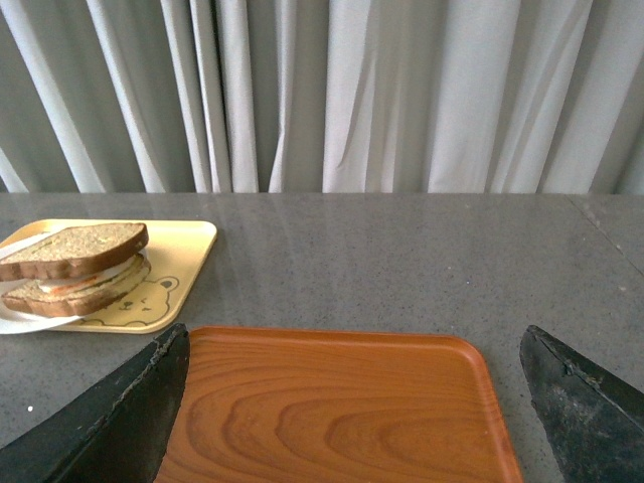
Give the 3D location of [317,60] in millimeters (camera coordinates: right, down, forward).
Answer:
(-7, -279, 601)

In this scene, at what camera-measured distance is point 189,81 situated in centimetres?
60.7

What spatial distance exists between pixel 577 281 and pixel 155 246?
559mm

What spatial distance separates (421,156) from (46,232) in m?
0.61

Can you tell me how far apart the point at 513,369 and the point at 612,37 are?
1.588ft

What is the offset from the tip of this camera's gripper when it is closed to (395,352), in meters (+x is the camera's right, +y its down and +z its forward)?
(0.066, 0.084, 0.298)

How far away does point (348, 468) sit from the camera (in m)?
0.30

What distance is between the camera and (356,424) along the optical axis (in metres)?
0.34

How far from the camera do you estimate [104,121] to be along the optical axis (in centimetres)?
68.7

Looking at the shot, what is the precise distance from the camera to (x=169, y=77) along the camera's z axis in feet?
2.09

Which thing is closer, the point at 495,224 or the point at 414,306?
the point at 414,306

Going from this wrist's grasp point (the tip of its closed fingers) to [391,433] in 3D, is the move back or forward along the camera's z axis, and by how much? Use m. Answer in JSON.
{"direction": "forward", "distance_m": 0.227}

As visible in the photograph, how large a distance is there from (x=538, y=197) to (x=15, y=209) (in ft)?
2.91

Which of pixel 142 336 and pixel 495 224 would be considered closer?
pixel 142 336

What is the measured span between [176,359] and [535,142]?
671 mm

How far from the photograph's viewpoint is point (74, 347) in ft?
1.37

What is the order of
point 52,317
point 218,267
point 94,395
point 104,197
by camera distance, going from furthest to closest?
point 104,197, point 218,267, point 52,317, point 94,395

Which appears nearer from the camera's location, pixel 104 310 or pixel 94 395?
pixel 94 395

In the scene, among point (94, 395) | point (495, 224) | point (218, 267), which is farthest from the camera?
point (495, 224)

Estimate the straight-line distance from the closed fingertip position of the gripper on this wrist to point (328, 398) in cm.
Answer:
28.0

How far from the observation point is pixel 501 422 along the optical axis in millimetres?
327

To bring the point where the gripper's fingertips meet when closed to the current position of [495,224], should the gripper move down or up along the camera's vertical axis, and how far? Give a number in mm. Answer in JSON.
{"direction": "up", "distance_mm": 54}

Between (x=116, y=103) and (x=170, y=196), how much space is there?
174 mm

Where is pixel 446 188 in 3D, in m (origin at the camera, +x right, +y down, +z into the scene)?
(0.212, -0.098, 0.684)

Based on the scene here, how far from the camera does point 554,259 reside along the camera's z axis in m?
0.52

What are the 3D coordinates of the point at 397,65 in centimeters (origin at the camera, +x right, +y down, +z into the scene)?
(11.0, -26.3, 58.0)

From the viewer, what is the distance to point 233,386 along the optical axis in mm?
368
